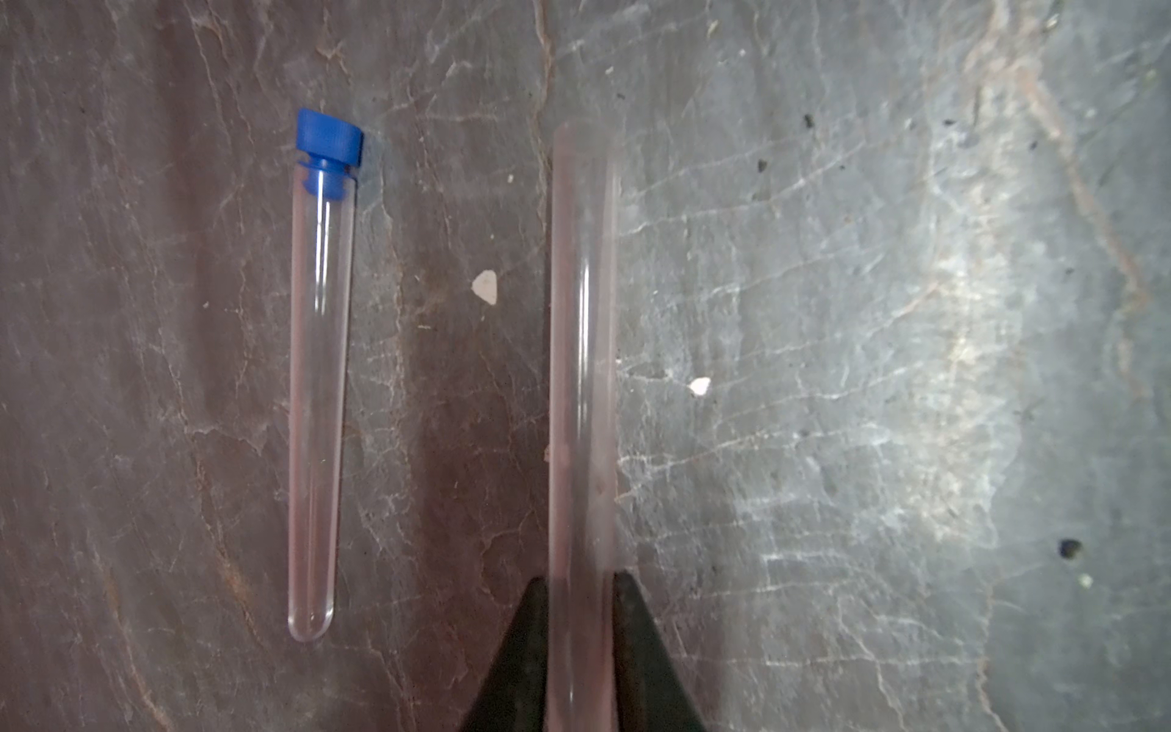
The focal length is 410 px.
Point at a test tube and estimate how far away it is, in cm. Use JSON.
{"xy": [583, 372], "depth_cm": 10.9}
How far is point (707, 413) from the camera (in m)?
0.102
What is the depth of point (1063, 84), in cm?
7.4
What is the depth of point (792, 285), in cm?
9.2
